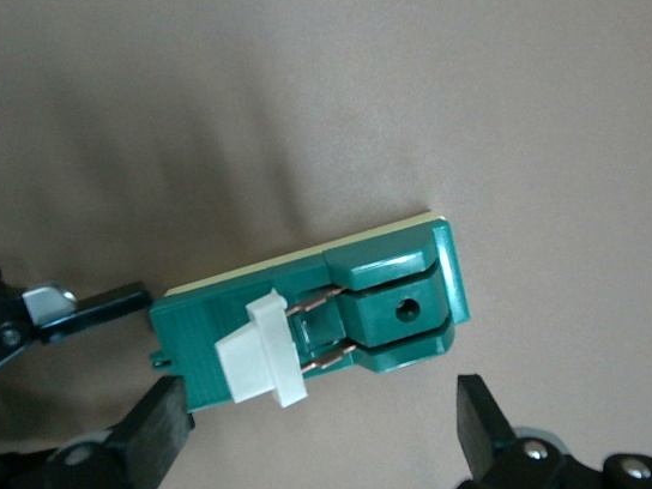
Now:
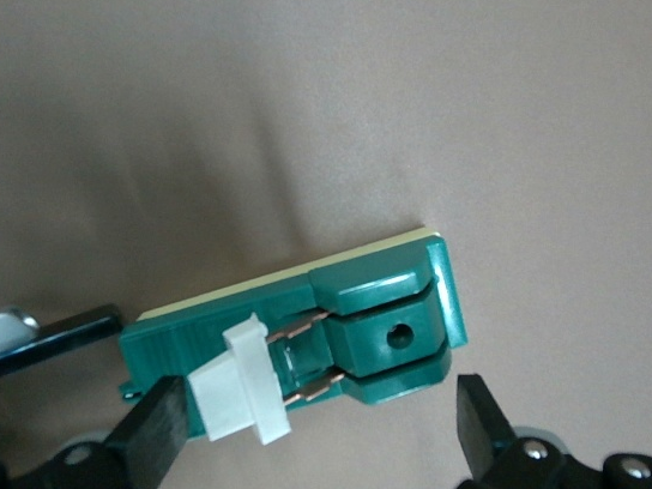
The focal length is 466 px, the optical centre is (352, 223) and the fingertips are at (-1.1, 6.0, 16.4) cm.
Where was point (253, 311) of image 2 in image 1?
[273, 286]
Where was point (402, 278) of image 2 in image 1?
[409, 257]
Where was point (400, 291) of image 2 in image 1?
[408, 269]
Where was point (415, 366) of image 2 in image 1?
[420, 338]
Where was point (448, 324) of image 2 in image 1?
[452, 301]
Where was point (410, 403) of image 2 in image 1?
[416, 375]
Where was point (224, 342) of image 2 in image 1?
[247, 314]
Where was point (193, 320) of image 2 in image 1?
[218, 295]
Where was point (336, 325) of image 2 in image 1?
[348, 300]
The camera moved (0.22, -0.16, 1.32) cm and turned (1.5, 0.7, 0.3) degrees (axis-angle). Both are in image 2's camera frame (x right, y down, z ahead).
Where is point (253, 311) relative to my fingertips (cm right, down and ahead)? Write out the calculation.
Same point in image 1: (273, 286)
Lens distortion: small
Without the rotation = (273, 286) rotated by (-1.5, -0.7, -0.3) degrees = (267, 299)
Shift in x = 267 - 253 = 14 px
Pixels from centre = 267 - 352 = -85 px
Depth = (focal length * move right - pixels from centre * move ahead) / shift = (466 * 0.22 - (-85) * 1.32) / 14 = (102.52 - (-112.2)) / 14 = 214.72 / 14 = 15.3 cm
Right of the camera = (x - centre x) * depth / focal length = (253 - 352) * 15.3 / 466 = -3.3 cm
Down from the camera = (y - centre y) * depth / focal length = (311 - 223) * 15.3 / 466 = 2.9 cm
Offset = (right, down, depth) - fingertips = (-3.3, 2.9, 15.3) - (-1.1, 6.0, 16.4) = (-2.2, -3.1, -1.1) cm
Is that point where the fingertips would close? no
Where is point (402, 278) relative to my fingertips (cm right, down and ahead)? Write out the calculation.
Same point in image 1: (409, 257)
Lens distortion: small
Without the rotation = (409, 257) rotated by (-1.5, -0.7, -0.3) degrees = (404, 269)
Shift in y = 269 - 278 = -9 px, too small to triangulate
Estimated depth ≈ 14.7 cm
Right of the camera = (x - centre x) * depth / focal length = (402 - 352) * 14.7 / 466 = 1.6 cm
Down from the camera = (y - centre y) * depth / focal length = (278 - 223) * 14.7 / 466 = 1.7 cm
Offset = (right, down, depth) - fingertips = (1.6, 1.7, 14.7) - (-1.1, 6.0, 16.4) = (2.7, -4.3, -1.7) cm
Is that point where the fingertips would close? no
